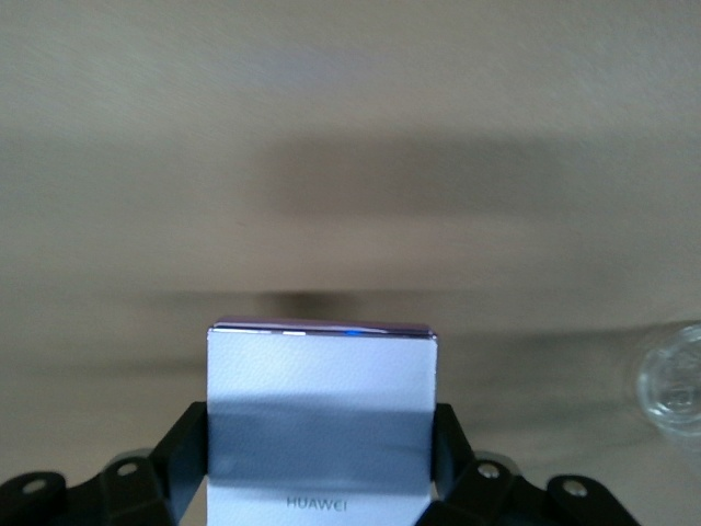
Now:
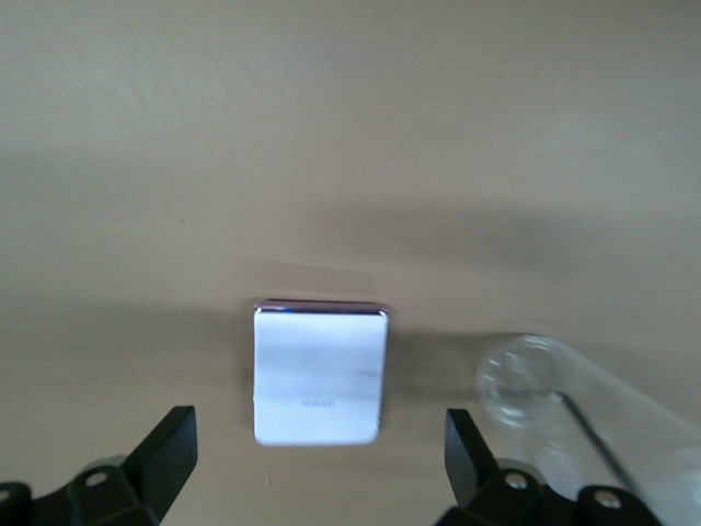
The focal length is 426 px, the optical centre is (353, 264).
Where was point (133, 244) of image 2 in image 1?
[182, 263]
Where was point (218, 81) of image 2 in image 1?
[276, 20]
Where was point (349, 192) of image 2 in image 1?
[468, 160]
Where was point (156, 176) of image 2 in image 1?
[202, 168]
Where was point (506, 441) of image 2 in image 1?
[666, 450]
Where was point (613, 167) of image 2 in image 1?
out of view
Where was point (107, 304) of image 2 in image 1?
[158, 342]
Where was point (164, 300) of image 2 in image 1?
hidden
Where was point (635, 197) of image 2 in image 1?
out of view
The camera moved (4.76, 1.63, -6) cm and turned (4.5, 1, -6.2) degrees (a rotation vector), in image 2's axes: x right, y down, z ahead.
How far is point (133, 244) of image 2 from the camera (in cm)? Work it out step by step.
In image 1: (182, 263)
Lens distortion: small
Without the rotation = (182, 263) rotated by (-4.5, -1, 6.2) degrees = (172, 278)
Shift in x = 172 - 133 = 39 px
Pixels from centre = 172 - 353 = -181 px
Depth = (focal length * move right - pixels from centre * move ahead) / shift = (426 * 4.76 - (-181) * (-6)) / 39 = (2027.76 - 1086) / 39 = 941.76 / 39 = 24.1 cm
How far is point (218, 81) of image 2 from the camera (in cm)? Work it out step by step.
In image 1: (276, 20)
Lens distortion: small
Without the rotation = (276, 20) rotated by (-4.5, -1, 6.2) degrees = (296, 55)
Shift in x = 296 - 218 = 78 px
Pixels from centre = 296 - 353 = -57 px
Depth = (focal length * move right - pixels from centre * move ahead) / shift = (426 * 4.76 - (-57) * (-6)) / 78 = (2027.76 - 342) / 78 = 1685.76 / 78 = 21.6 cm
